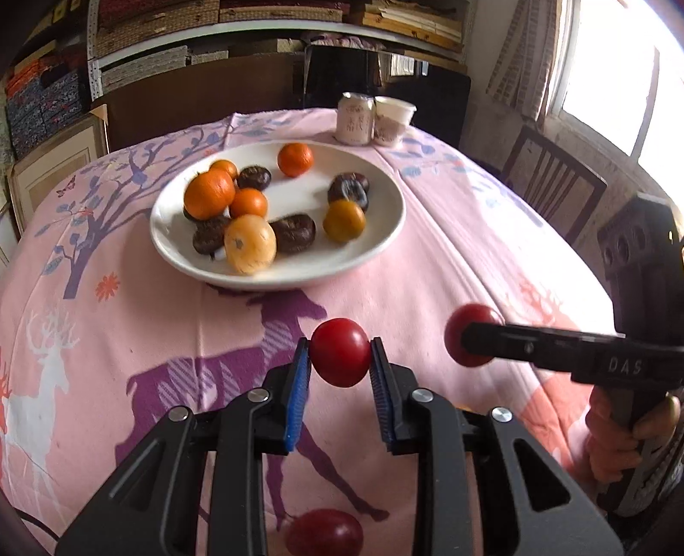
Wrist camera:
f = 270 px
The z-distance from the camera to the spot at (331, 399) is sixteen centimetres.
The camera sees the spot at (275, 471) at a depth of twelve centimetres.
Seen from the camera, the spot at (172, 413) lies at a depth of six centimetres.
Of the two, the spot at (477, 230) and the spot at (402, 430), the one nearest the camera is the spot at (402, 430).
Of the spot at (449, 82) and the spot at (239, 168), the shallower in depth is the spot at (239, 168).
